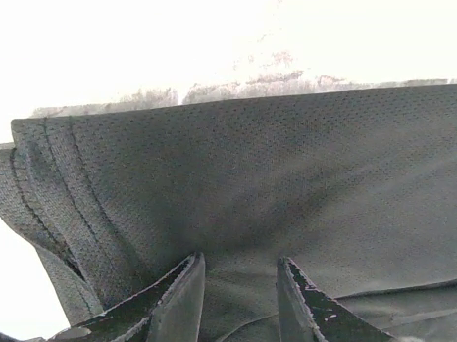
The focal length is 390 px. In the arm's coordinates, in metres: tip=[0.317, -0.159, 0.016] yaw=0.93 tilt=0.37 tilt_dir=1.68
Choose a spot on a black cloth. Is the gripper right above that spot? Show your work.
Black cloth: pixel (418, 201)
Going straight down, the gripper lands at: (237, 260)
Offset right in the image: about 0.076 m
Offset up in the image: about 0.015 m
Image right, in the arm's axes = (cos(yaw), sin(yaw)) = (cos(0.93), sin(0.93)) = (0.598, 0.802)
Image up, in the arm's axes = (-sin(yaw), cos(yaw)) = (-0.802, 0.598)
Move = offset right * image right + offset up * image up = 0.076 * (0.598, 0.802) + 0.015 * (-0.802, 0.598) = (0.033, 0.070) m
New position = tip + move = (0.317, -0.159) + (0.033, 0.070) = (0.350, -0.089) m
Distance to move = sqrt(0.033^2 + 0.070^2) = 0.077 m
Lined up (within 0.02 m)? 0.077 >= 0.02, so no
